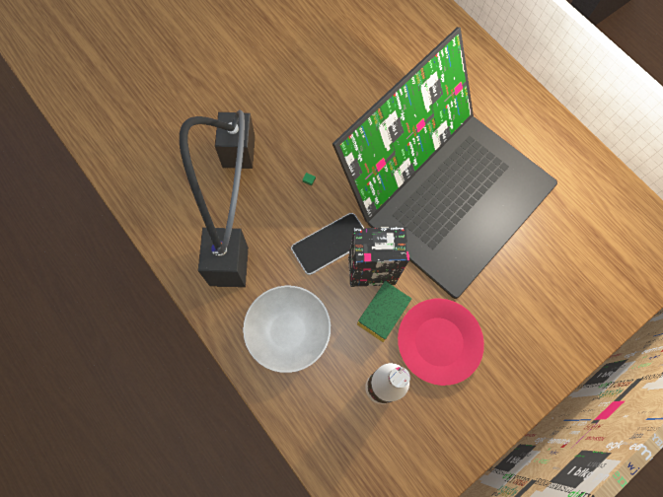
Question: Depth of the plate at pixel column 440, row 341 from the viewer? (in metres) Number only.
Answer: 1.011

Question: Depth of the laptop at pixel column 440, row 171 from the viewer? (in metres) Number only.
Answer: 1.121

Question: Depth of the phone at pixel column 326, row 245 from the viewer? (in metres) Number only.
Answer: 1.064

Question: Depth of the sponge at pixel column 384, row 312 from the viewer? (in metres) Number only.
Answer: 0.989

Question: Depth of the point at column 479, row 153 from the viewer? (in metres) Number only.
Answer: 1.137

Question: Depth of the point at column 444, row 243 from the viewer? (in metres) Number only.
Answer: 1.069

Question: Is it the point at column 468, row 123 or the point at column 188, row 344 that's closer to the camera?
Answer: point at column 468, row 123

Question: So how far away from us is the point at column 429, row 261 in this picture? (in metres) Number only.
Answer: 1.055

